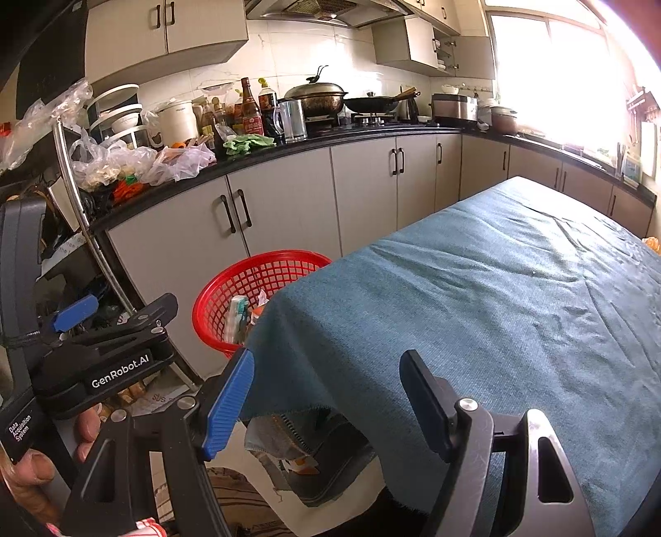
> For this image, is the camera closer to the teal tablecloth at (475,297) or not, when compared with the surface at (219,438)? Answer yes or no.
No.
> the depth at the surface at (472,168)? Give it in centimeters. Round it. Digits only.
136
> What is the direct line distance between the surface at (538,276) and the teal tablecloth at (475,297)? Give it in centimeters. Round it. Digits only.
9
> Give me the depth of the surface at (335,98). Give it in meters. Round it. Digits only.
0.91
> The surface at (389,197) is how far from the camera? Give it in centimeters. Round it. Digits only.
113
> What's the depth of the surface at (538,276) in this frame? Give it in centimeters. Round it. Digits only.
19
